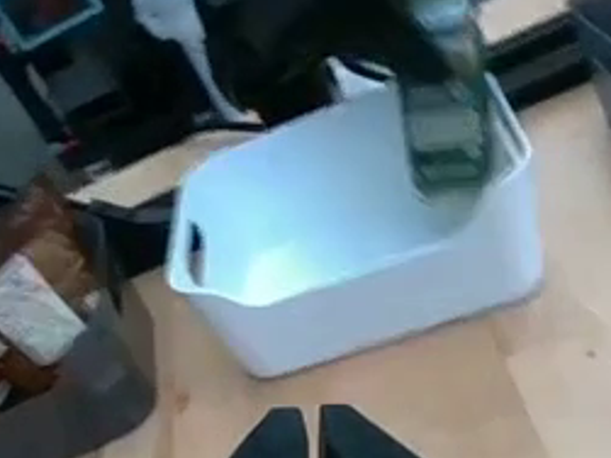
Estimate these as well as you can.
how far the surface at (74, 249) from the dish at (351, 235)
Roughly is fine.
roughly 0.18 metres
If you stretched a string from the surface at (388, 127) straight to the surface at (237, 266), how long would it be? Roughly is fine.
roughly 0.13 metres
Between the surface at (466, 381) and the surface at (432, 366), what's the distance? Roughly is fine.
roughly 0.02 metres
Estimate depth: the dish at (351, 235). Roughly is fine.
roughly 0.52 metres
